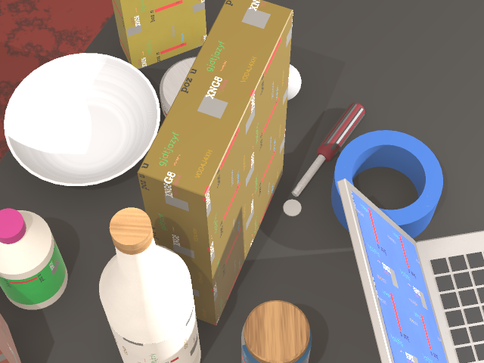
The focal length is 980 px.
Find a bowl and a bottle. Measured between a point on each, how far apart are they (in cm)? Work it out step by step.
Bowl: at (82, 119), depth ≈ 109.6 cm
Bottle: at (29, 261), depth ≈ 91.1 cm
Offset in the image plane ≈ 14.4 cm
Depth offset = 109.6 - 91.1 = 18.5 cm
Distance = √(offset in the image plane² + depth offset²) = √(14.4² + 18.5²) = 23.4 cm
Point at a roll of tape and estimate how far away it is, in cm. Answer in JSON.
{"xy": [400, 159], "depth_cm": 104.8}
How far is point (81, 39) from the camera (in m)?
2.08
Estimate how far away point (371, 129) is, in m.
1.09
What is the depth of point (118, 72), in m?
1.09
